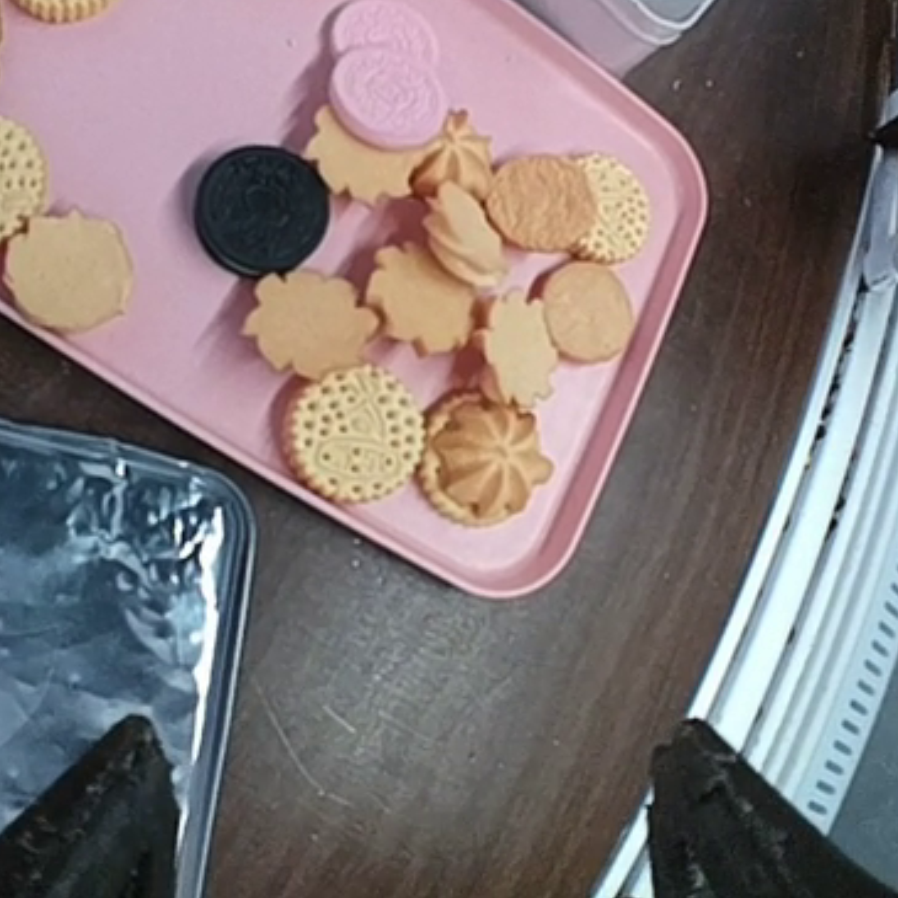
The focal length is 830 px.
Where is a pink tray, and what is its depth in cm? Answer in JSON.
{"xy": [205, 65], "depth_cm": 28.8}
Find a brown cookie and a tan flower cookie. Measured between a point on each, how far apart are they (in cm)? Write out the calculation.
Brown cookie: pixel (540, 200), depth ≈ 31.5 cm
Tan flower cookie: pixel (424, 306), depth ≈ 28.3 cm
Difference in the image plane ≈ 6.2 cm
Depth difference = 31.5 - 28.3 = 3.2 cm
Distance = √(difference in the image plane² + depth difference²) = √(6.2² + 3.2²) = 7.0 cm
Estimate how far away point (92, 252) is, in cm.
24.8
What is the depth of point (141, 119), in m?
0.28
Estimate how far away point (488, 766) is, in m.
0.28
